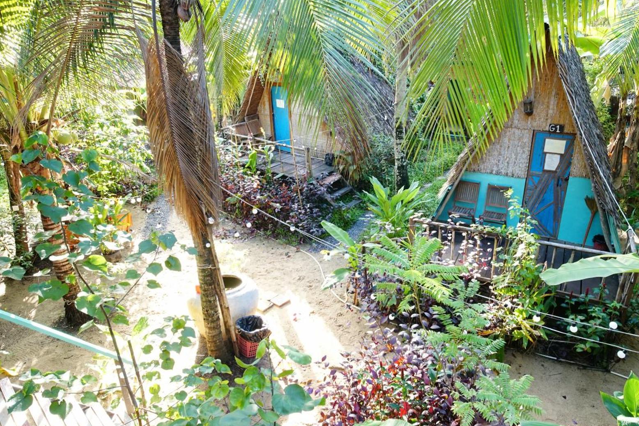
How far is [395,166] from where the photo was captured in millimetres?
8305

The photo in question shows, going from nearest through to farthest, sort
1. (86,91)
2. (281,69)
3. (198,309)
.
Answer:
(281,69) < (86,91) < (198,309)

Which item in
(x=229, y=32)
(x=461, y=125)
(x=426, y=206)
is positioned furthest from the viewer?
(x=426, y=206)

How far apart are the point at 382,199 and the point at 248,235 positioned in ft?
10.6

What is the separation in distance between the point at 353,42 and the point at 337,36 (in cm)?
12

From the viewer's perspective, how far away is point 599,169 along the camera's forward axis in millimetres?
5796

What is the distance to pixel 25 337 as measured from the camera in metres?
6.20

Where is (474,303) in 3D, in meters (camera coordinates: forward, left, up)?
(5.12, -1.95, -1.13)

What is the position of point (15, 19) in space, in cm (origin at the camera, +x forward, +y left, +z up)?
(340, 234, 151)

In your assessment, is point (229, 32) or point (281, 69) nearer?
point (281, 69)

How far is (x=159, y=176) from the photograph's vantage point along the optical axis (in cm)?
389

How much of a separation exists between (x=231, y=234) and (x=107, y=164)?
9.46 feet

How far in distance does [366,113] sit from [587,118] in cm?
584

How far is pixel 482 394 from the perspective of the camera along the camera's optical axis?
2756 mm

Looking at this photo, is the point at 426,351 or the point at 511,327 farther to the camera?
the point at 511,327

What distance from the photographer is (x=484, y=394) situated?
2747 millimetres

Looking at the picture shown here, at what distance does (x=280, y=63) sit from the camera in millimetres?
2695

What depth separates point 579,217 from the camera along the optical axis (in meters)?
6.56

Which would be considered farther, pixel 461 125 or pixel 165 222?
pixel 165 222

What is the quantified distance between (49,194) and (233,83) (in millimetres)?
3989

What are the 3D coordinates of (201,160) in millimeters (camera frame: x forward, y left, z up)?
(3871, 1056, 483)

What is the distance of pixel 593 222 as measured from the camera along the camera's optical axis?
257 inches

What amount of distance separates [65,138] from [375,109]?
205 inches
